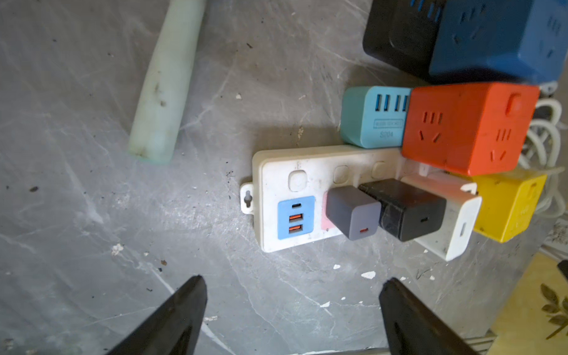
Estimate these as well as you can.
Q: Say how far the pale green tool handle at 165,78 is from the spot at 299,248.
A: Approx. 7.1 in.
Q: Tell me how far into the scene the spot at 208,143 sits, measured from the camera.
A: Approx. 6.2 in.
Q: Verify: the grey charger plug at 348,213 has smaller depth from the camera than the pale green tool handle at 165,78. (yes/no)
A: No.
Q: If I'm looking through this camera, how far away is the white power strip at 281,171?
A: Approx. 6.1 in.
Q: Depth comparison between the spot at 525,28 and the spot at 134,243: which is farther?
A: The spot at 134,243.
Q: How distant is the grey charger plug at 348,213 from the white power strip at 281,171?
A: Approx. 2.2 in.
